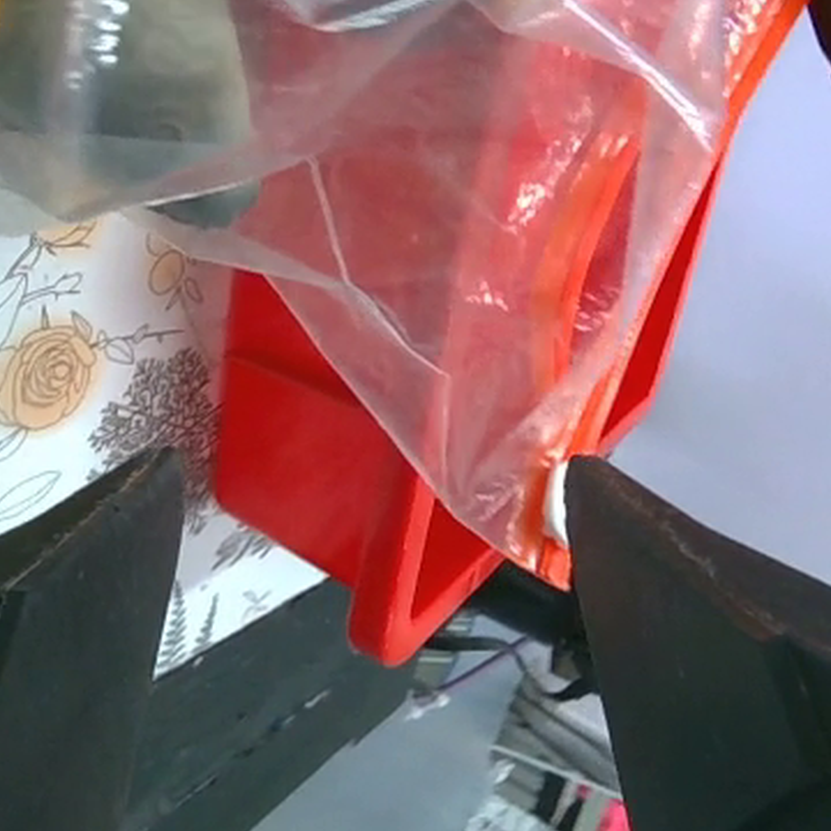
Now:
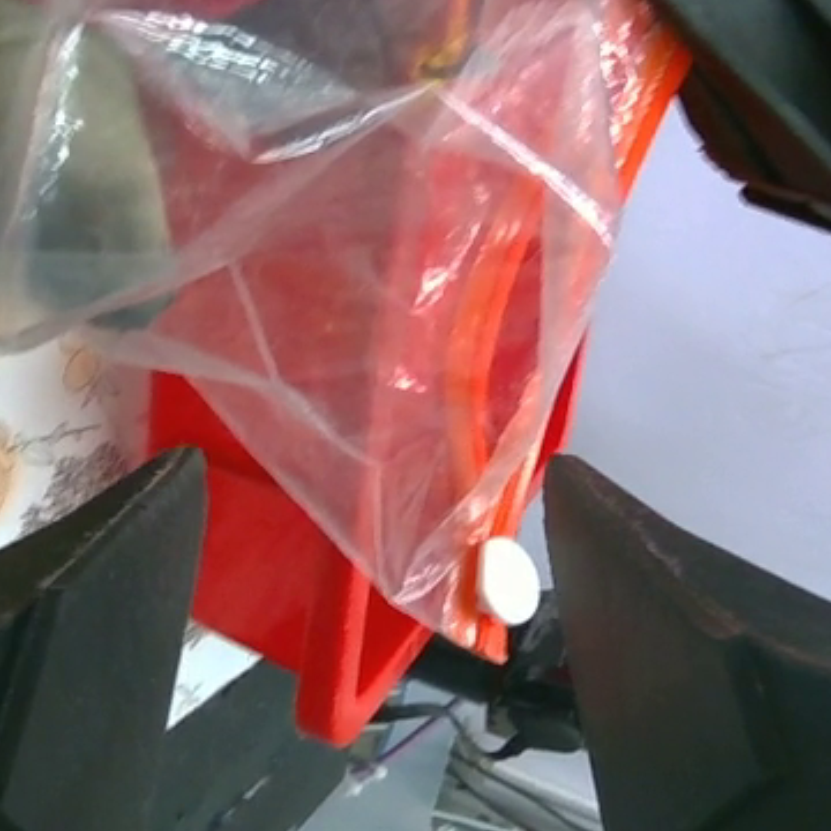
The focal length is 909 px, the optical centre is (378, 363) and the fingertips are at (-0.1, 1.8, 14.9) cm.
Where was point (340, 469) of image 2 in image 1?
[411, 379]
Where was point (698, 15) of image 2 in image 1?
out of view
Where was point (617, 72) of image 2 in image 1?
out of view
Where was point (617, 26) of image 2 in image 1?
out of view
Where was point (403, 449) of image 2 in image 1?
[475, 361]
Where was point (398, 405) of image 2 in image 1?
[477, 318]
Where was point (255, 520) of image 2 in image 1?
[327, 435]
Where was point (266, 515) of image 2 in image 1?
[339, 430]
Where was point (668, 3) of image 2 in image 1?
out of view
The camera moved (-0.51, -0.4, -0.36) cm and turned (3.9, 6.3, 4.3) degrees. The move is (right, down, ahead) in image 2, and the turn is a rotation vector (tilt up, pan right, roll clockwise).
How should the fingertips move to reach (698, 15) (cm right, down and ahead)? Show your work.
In image 1: out of view, so can't triangulate
Depth ≈ 18.3 cm
Right of the camera = (x - centre x) * depth / focal length = (698 - 378) * 18.3 / 909 = 6.4 cm
Down from the camera = (y - centre y) * depth / focal length = (15 - 363) * 18.3 / 909 = -7.0 cm
From the fingertips = (right, down, depth) - fingertips = (6.4, -7.0, 18.3) - (-0.1, 1.8, 14.9) = (6.5, -8.8, 3.4) cm
Would the fingertips close on that exact spot? no
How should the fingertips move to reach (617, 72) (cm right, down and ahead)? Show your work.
In image 1: out of view, so can't triangulate
Depth ≈ 17.9 cm
Right of the camera = (x - centre x) * depth / focal length = (617 - 378) * 17.9 / 909 = 4.7 cm
Down from the camera = (y - centre y) * depth / focal length = (72 - 363) * 17.9 / 909 = -5.7 cm
From the fingertips = (right, down, depth) - fingertips = (4.7, -5.7, 17.9) - (-0.1, 1.8, 14.9) = (4.8, -7.5, 3.0) cm
Would the fingertips close on that exact spot? no
